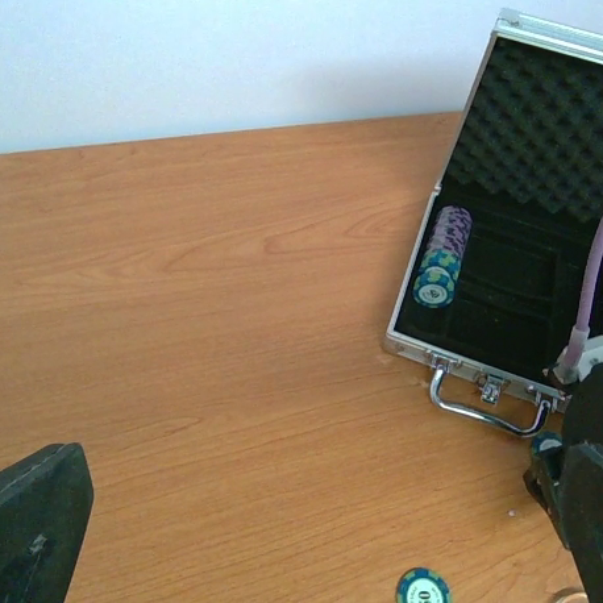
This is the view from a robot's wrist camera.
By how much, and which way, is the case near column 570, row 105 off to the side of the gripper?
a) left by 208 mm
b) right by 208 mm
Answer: b)
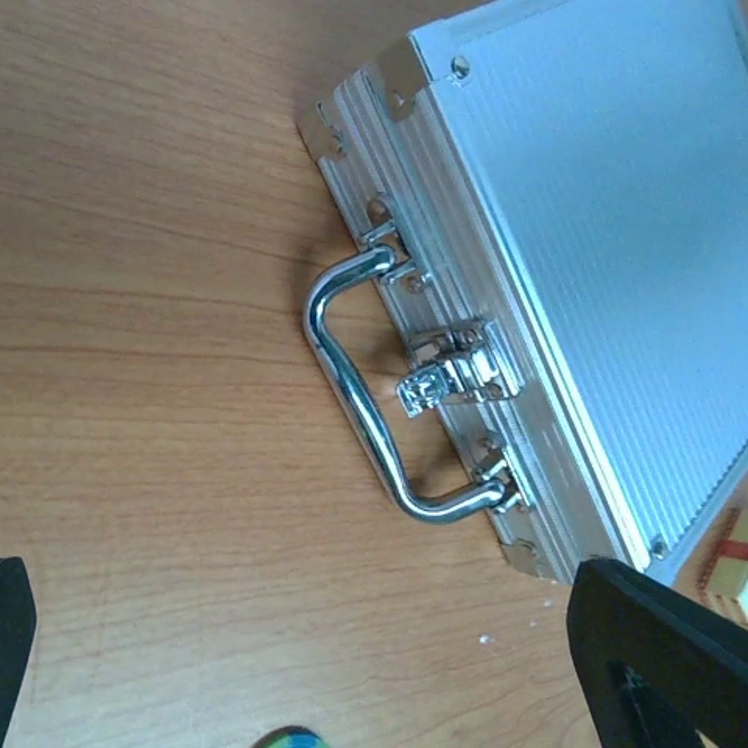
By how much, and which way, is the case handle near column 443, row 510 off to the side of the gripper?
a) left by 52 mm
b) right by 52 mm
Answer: b)
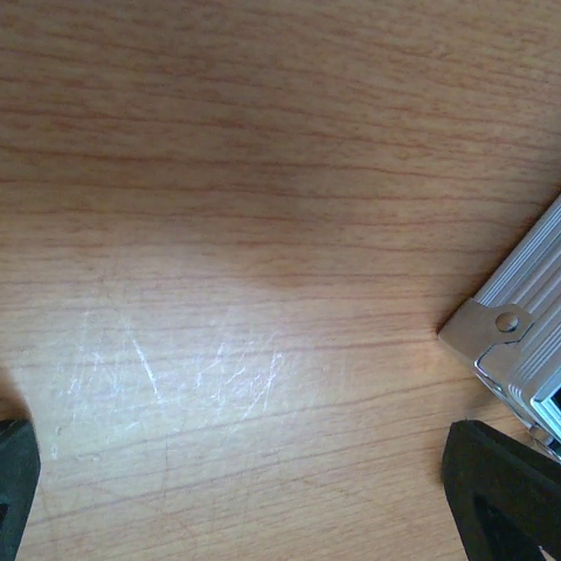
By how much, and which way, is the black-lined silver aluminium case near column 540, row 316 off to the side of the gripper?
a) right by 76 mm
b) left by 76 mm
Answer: a)
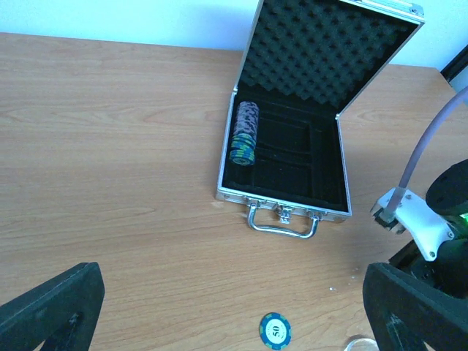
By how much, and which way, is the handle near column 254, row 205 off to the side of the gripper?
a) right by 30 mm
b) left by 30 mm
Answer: a)
